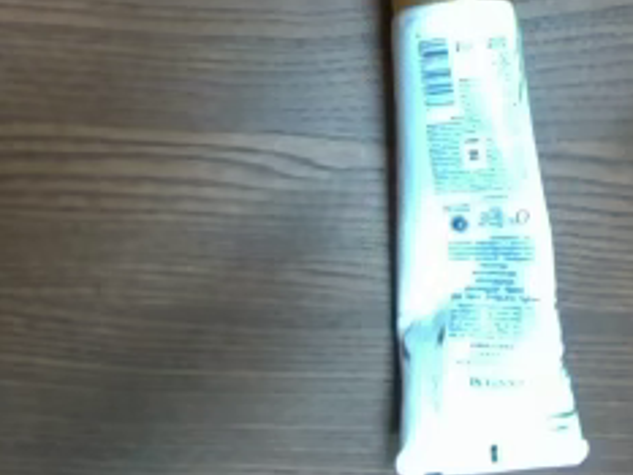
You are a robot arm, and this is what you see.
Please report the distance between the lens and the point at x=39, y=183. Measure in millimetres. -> 359 millimetres
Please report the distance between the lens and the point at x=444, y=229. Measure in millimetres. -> 340 millimetres
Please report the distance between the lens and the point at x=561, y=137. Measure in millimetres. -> 372 millimetres
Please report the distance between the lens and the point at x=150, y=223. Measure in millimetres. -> 363 millimetres
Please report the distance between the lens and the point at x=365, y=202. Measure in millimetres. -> 368 millimetres
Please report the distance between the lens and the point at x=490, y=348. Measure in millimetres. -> 341 millimetres
